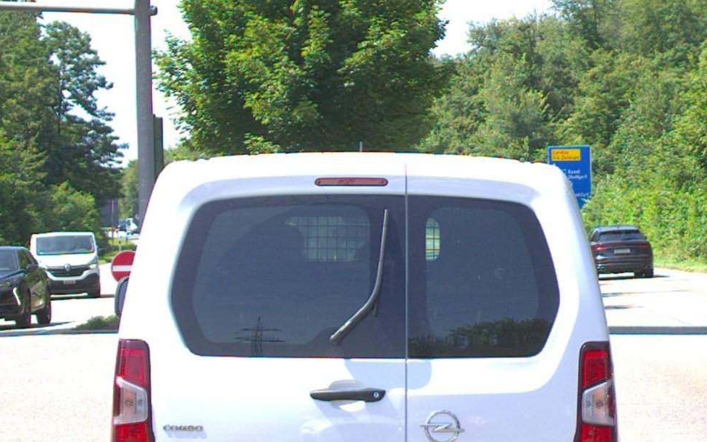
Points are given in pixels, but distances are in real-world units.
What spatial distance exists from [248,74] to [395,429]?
135ft

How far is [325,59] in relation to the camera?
4826 cm

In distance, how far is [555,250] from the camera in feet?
26.6

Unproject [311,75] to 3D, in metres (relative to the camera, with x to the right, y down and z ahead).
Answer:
(-0.82, -2.78, 47.91)

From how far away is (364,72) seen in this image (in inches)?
1897

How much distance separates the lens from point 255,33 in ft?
166

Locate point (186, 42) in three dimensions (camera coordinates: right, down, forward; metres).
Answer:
(-3.22, -3.43, 48.22)

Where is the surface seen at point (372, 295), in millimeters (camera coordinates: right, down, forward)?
(74, 284, 9565)

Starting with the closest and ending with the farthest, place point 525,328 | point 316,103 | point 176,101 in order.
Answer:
point 525,328 < point 176,101 < point 316,103

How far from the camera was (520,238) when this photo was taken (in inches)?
319

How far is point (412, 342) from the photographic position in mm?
7981

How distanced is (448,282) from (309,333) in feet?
1.60

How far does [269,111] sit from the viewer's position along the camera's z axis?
48.8 meters

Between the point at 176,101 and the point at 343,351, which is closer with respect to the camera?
the point at 343,351

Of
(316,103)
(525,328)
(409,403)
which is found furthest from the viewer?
(316,103)

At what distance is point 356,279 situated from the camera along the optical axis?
31.5ft

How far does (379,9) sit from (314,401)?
39987 mm

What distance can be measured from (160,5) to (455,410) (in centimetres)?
3434

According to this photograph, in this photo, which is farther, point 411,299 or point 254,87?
point 254,87

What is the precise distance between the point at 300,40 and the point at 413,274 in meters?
39.3

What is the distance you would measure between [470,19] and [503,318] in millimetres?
52263

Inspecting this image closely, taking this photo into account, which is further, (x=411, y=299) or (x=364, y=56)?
(x=364, y=56)

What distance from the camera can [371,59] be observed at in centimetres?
4738
